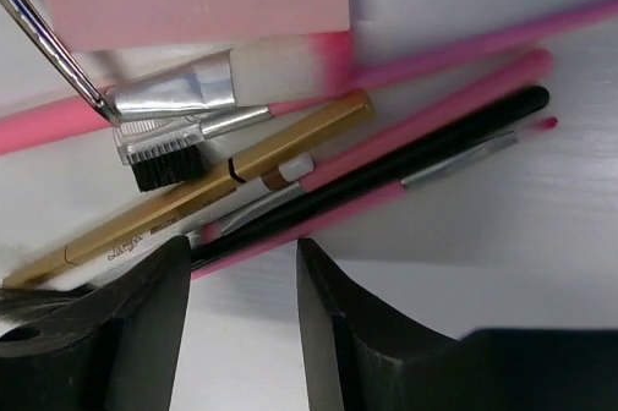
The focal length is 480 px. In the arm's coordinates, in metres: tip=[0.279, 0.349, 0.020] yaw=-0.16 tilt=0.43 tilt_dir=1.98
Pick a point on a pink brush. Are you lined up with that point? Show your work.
Pink brush: at (60, 120)
Where the gripper would land: (241, 248)
Gap right in the picture ~ -0.053 m
Gap up in the picture ~ 0.039 m
Picture right, in the arm's axes = (cos(yaw), sin(yaw)) = (cos(-0.16), sin(-0.16)) = (0.987, -0.159)
Picture up, in the arm's axes = (-sin(yaw), cos(yaw)) = (0.159, 0.987)
Move = gap right * picture right + gap up * picture up = -0.053 * (0.987, -0.159) + 0.039 * (0.159, 0.987) = (-0.046, 0.047) m
New position = tip + move = (0.279, 0.349) + (-0.046, 0.047) = (0.233, 0.396) m
Length of the move = sqrt((-0.046)**2 + 0.047**2) = 0.066 m
Lined up (within 0.02 m)? 0.066 >= 0.02, so no
